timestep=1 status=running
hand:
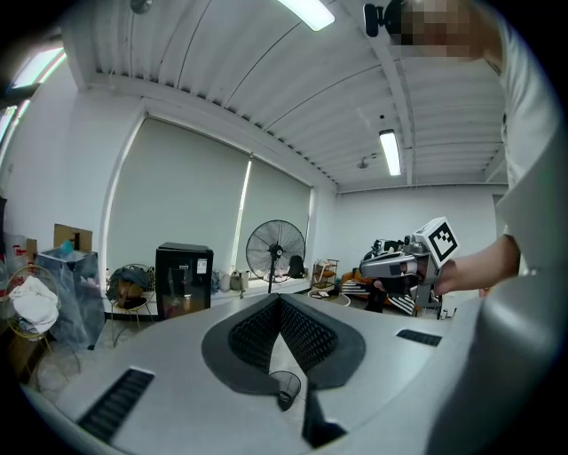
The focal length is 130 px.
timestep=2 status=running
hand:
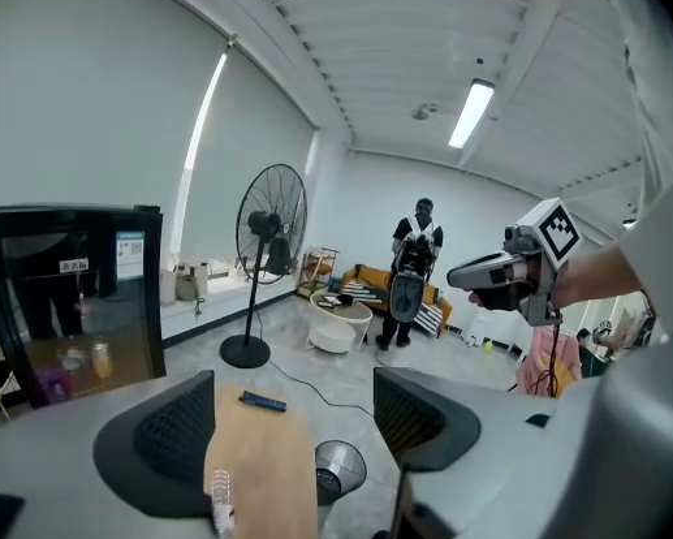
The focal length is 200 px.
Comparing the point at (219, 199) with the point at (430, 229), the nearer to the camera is the point at (219, 199).
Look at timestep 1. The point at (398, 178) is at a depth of 2.53 m.
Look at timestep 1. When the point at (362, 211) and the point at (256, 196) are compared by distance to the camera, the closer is the point at (256, 196).
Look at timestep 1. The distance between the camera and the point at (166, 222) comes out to 1.37 m.
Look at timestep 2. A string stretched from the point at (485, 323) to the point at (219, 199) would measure 4.03 m.
